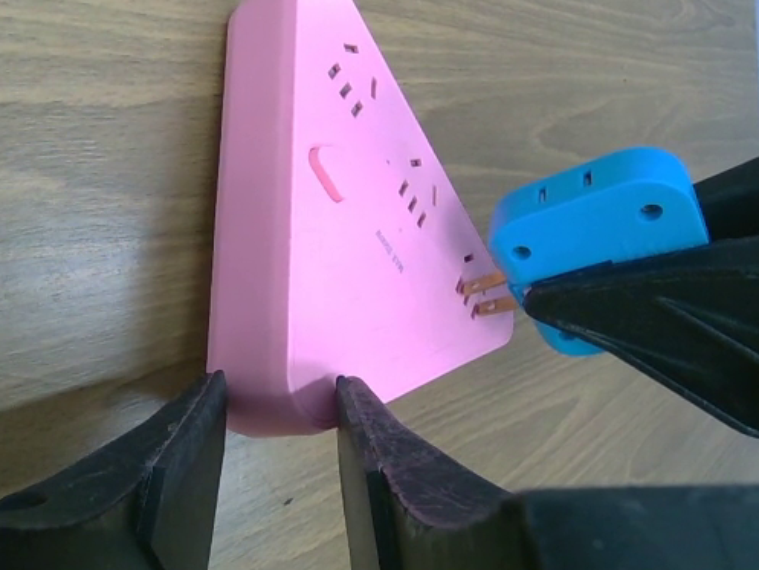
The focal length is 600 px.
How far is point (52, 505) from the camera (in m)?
0.071
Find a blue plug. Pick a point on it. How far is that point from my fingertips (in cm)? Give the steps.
Where the fingertips would meet: at (280, 385), depth: about 14.9 cm
Blue plug: at (626, 205), depth: about 15.8 cm
Forward = object depth - fingertip depth = 15.8 - 14.9 = 0.9 cm
Right of the fingertips: about 9.2 cm
Down from the fingertips: about -4.7 cm
Total distance = sqrt(forward^2 + right^2 + down^2) = sqrt(0.9^2 + 9.2^2 + (-4.7)^2) = 10.4 cm
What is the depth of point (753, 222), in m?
0.165
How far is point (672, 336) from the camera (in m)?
0.178
